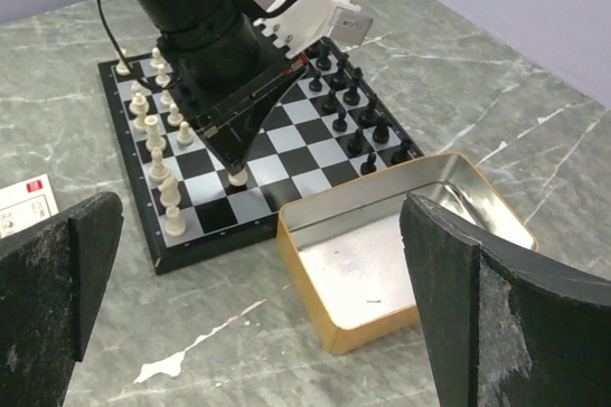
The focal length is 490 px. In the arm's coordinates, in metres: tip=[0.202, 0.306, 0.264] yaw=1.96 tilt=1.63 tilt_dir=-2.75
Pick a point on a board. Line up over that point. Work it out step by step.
Board: at (300, 161)
Going straight down, the gripper lands: below the picture
Gap right in the picture ~ 0.042 m
Gap up in the picture ~ 0.230 m
Picture right, in the arm's axes = (cos(yaw), sin(yaw)) = (cos(1.96), sin(1.96)) = (-0.379, 0.925)
Picture up, in the arm's axes = (-sin(yaw), cos(yaw)) = (-0.925, -0.379)
Move = gap right * picture right + gap up * picture up = 0.042 * (-0.379, 0.925) + 0.230 * (-0.925, -0.379) = (-0.229, -0.048) m
New position = tip + move = (0.202, 0.306) + (-0.229, -0.048) = (-0.027, 0.258) m
Length of the move = sqrt((-0.229)**2 + (-0.048)**2) = 0.234 m
Lined up to begin with (within 0.02 m)? 0.234 >= 0.02, so no
